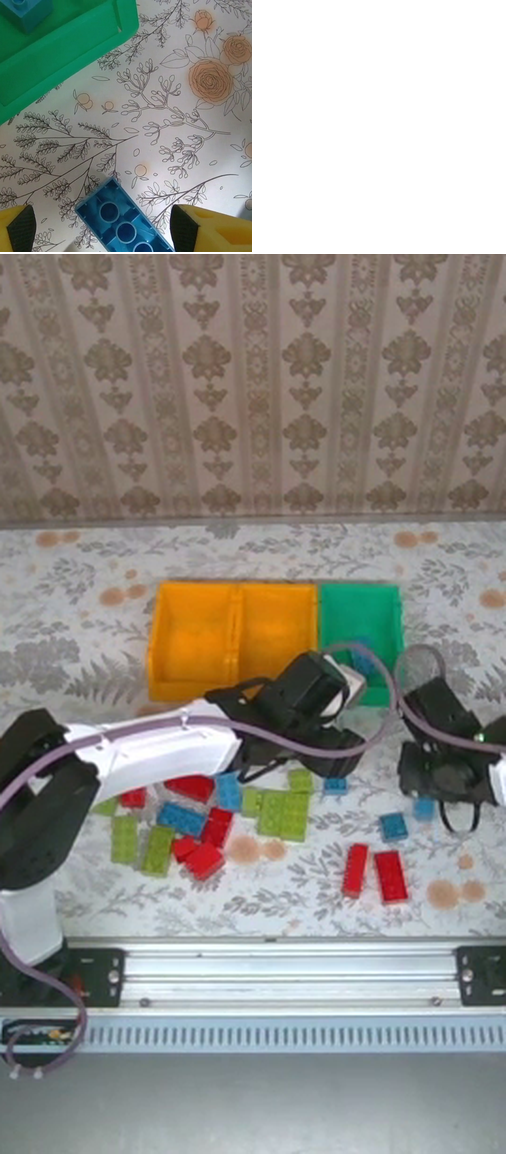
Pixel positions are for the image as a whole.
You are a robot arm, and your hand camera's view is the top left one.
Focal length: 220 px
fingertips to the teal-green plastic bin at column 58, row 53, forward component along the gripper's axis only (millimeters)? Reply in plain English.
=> The forward distance from the fingertips along the gripper's axis to the teal-green plastic bin at column 58, row 53 is 71 millimeters.
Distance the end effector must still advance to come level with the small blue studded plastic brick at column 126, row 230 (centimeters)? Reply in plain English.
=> For the fingertips to be even with the small blue studded plastic brick at column 126, row 230, the arm must advance 2.8 centimeters.
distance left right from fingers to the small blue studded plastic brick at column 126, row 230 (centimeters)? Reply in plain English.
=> In the left-right direction, the small blue studded plastic brick at column 126, row 230 is displaced from the claw by 1.5 centimeters right.
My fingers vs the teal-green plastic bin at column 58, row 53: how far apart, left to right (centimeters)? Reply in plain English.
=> The arm's lateral step to align the jaws with the teal-green plastic bin at column 58, row 53 is 2.7 centimeters left.
